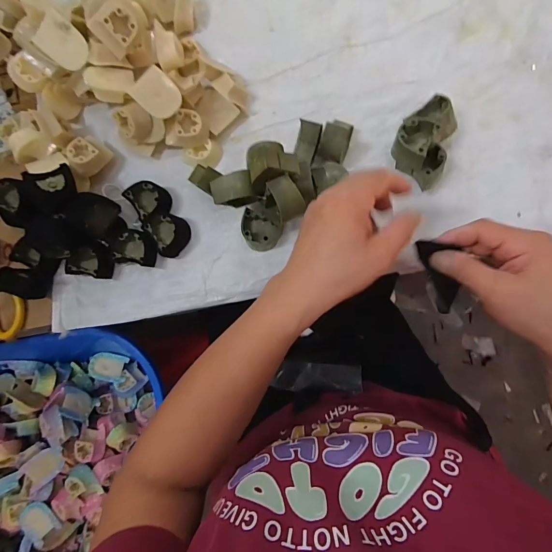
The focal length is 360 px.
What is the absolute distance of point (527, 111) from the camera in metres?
0.394

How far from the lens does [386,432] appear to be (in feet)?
0.843

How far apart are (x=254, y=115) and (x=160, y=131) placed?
11.6cm

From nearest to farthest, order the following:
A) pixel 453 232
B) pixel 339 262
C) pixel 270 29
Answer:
1. pixel 339 262
2. pixel 453 232
3. pixel 270 29

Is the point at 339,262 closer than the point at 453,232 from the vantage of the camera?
Yes

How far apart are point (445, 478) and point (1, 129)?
60.3 cm

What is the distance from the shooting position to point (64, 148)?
0.431 meters

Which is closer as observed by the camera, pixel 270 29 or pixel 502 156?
pixel 502 156

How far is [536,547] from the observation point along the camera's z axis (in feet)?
0.608

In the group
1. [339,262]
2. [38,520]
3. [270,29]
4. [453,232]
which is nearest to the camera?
[339,262]

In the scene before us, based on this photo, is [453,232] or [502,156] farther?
[502,156]

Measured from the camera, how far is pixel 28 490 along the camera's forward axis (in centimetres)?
53.5

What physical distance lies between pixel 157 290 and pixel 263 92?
0.912ft

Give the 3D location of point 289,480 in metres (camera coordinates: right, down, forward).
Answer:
(0.009, 0.130, 0.227)

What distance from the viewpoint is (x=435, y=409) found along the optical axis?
409 millimetres

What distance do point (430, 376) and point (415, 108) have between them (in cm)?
34.0

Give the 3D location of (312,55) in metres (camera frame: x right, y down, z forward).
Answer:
(0.044, -0.268, 0.432)

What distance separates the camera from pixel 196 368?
29.6 centimetres

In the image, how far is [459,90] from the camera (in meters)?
0.404

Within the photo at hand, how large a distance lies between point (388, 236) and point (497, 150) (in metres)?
0.231

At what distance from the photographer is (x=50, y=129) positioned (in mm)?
416

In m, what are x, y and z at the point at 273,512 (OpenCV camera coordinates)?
(-0.002, 0.141, 0.211)

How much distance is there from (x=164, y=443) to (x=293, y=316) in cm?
14.0
